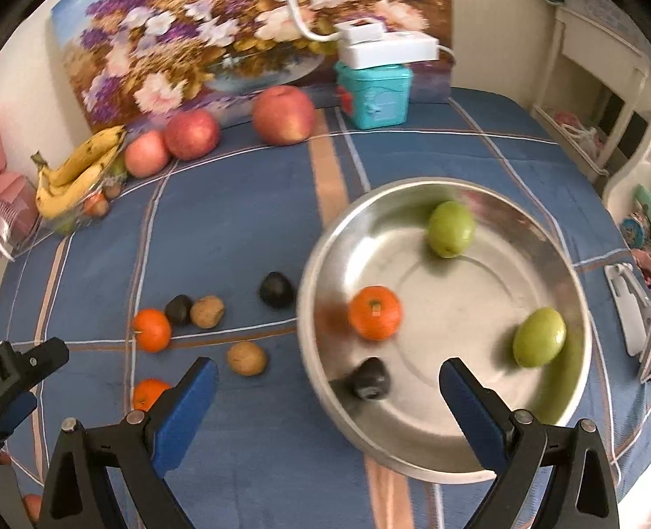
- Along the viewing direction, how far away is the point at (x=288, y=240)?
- 0.229 m.
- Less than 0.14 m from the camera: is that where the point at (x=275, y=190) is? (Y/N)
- N.
